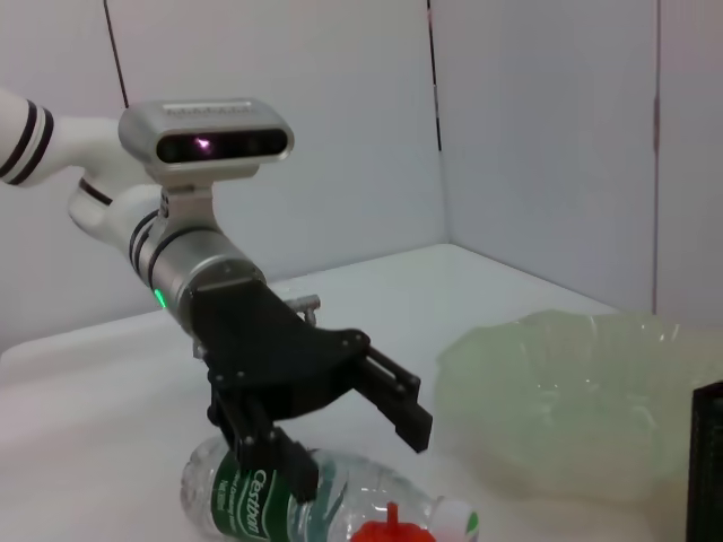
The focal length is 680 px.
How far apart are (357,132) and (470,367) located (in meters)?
0.488

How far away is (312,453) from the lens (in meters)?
0.406

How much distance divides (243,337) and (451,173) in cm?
65.7

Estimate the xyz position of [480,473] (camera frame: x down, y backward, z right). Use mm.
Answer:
(137, -467, 76)

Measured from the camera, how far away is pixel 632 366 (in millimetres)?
532

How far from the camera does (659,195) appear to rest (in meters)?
0.613

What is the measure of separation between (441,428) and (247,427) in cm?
25.3

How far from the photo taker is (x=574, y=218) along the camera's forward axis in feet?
2.393

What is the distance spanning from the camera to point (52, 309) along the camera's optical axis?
2.730 ft

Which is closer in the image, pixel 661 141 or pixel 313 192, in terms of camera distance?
pixel 661 141

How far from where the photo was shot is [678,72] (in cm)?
56.2

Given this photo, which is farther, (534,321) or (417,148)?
(417,148)

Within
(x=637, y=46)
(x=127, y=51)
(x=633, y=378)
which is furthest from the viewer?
(x=127, y=51)

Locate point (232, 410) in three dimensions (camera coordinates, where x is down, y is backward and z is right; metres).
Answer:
(0.063, -0.313, -0.063)

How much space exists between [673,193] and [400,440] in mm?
319

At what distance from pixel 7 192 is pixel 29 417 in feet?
0.937

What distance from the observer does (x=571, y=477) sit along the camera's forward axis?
0.444m

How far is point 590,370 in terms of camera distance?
543 millimetres

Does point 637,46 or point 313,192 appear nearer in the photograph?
point 637,46

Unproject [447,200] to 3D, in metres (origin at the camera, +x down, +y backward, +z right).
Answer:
(-0.104, -0.983, 0.113)

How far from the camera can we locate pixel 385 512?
374 mm

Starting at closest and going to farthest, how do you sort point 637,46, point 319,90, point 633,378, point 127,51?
point 633,378, point 637,46, point 127,51, point 319,90

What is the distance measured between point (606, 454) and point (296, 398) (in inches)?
9.81
